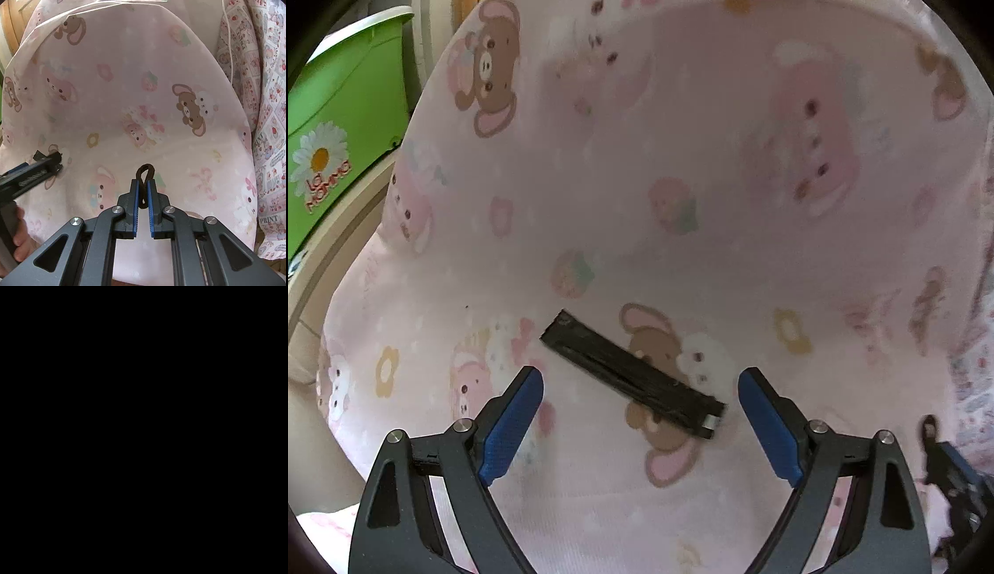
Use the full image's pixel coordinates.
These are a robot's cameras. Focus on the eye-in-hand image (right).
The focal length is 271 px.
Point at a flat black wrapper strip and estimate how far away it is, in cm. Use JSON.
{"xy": [630, 373], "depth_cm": 13.3}
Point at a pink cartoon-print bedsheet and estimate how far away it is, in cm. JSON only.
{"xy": [641, 177], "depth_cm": 12.8}
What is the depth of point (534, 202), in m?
0.153
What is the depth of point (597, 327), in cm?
14.9
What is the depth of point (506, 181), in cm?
14.7
